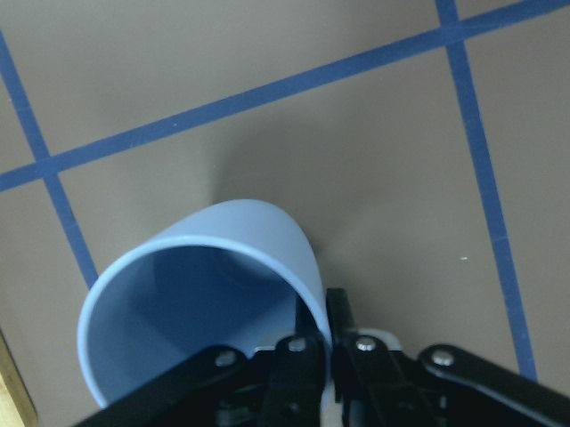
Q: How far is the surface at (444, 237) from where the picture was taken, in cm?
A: 24.3 centimeters
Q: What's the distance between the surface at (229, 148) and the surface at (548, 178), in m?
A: 0.180 meters
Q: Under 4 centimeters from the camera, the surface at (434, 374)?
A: no
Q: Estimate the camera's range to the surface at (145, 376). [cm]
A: 15.7 centimeters
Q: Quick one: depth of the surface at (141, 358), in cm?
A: 16.1 centimeters
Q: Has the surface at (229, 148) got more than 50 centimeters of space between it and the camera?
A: no
